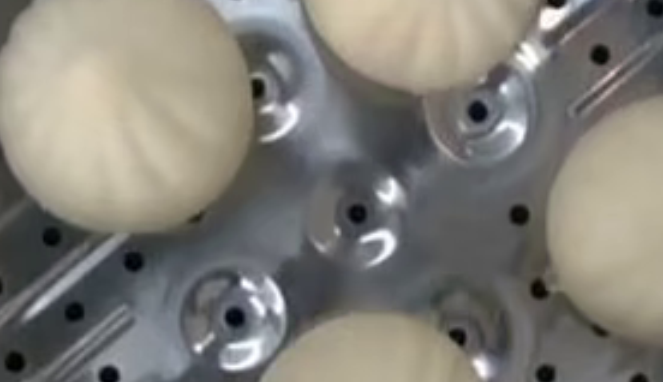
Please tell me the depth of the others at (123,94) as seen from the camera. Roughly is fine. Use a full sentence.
The camera is separated from the others at (123,94) by 21 cm.
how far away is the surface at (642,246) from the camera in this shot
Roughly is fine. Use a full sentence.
The estimated depth of the surface at (642,246) from the camera is 22 cm.
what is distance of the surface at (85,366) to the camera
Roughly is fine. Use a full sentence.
Along the camera's viewing axis, the surface at (85,366) is 25 cm out.
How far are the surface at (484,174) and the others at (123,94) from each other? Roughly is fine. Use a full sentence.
The surface at (484,174) and the others at (123,94) are 11 cm apart.
